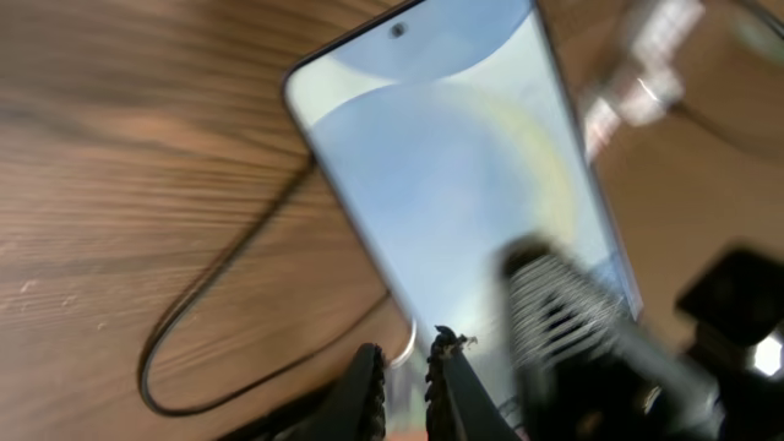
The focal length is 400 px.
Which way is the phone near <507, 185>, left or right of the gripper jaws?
right
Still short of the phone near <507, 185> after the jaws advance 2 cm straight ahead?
yes
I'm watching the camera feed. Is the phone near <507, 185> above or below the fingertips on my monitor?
above
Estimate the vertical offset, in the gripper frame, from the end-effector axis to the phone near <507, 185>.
up 2.7 cm
